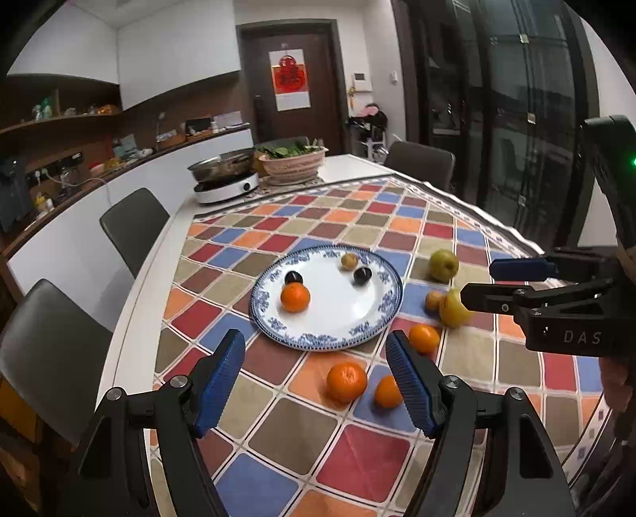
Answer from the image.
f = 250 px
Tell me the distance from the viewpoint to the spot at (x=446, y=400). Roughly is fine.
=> 7 cm or so.
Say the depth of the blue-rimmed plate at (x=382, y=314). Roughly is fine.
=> It's 30 cm away.
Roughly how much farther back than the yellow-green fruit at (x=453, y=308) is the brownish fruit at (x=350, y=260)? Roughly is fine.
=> Roughly 13 cm farther from the camera.
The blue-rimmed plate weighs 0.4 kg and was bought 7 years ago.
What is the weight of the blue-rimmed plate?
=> The blue-rimmed plate weighs 0.4 kg.
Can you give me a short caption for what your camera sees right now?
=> Robot grippers reach toward a colourful tiled table with fruit scattered on and around a blue-and-white plate.
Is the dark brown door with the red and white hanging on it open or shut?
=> The dark brown door is shut.
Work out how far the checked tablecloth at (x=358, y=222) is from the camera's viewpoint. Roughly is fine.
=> Estimated at 53 cm.
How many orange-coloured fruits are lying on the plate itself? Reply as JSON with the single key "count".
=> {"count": 1}
